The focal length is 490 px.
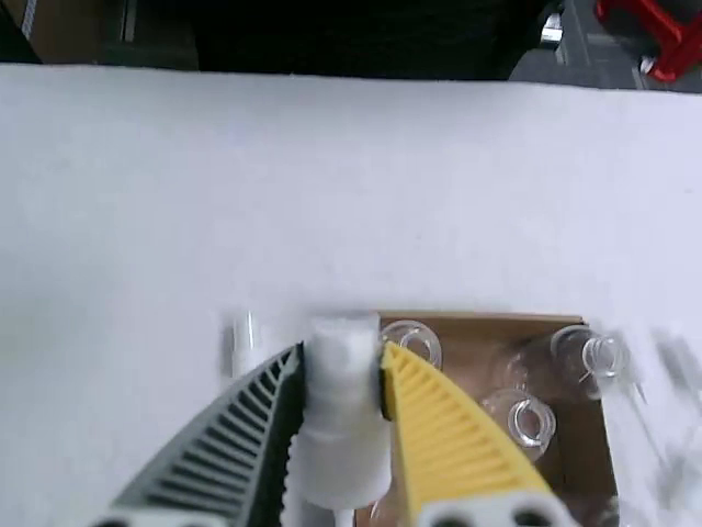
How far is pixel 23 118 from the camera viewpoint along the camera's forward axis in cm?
38.2

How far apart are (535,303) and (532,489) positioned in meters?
0.317

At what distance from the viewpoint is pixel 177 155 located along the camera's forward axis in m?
0.387

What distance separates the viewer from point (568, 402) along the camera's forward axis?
1.102ft

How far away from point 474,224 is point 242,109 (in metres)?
0.210

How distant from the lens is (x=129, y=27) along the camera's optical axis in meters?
1.250

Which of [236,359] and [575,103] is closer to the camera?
[236,359]

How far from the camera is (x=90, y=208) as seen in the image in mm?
366

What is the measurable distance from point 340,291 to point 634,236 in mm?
246

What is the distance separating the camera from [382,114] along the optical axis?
1.375 ft

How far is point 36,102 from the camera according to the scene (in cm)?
38.7

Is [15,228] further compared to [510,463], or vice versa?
[15,228]

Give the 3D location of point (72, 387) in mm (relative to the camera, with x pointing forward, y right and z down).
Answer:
(325, -182, 79)

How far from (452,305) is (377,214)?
9.1 cm

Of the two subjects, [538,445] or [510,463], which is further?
[538,445]

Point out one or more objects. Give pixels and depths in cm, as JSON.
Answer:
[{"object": "box", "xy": [483, 322], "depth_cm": 33.2}]

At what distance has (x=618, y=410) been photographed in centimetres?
35.9

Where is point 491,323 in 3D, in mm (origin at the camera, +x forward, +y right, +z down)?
(335, 94, 39)
